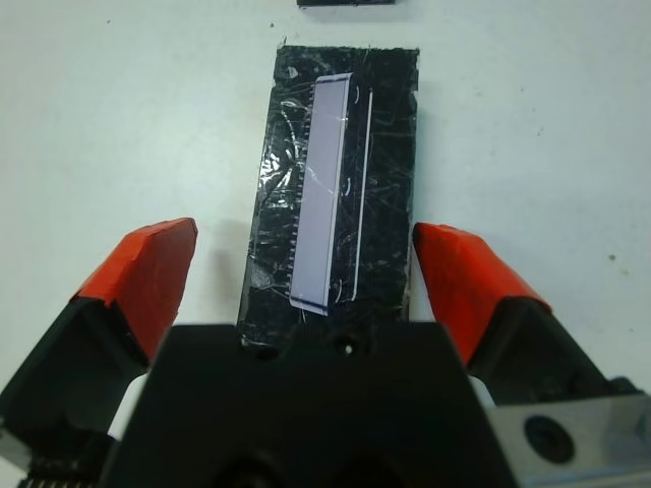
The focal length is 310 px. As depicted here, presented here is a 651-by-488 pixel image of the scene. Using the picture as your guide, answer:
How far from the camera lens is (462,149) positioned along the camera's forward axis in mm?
131

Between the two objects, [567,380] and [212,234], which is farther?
[212,234]

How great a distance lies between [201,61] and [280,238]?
10.8 centimetres

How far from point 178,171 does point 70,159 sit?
2.13 inches

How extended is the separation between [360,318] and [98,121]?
6.12 inches

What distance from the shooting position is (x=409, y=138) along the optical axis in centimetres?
11.3

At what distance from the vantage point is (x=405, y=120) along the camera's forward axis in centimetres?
11.5

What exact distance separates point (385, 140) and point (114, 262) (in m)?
0.10

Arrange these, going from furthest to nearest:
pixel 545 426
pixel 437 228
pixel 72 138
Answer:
pixel 72 138, pixel 437 228, pixel 545 426

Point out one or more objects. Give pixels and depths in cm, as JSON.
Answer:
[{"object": "lid", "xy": [336, 202], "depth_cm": 11.1}]

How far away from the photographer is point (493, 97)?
13.5 centimetres

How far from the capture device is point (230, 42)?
0.505 ft

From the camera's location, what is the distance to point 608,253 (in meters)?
0.12

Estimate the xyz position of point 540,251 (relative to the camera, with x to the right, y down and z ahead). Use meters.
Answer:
(0.093, -0.002, 0.120)

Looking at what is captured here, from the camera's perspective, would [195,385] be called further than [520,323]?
No

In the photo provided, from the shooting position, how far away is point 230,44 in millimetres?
154

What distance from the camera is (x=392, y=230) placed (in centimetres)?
10.8

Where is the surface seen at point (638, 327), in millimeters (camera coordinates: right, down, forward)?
(127, 28, 113)
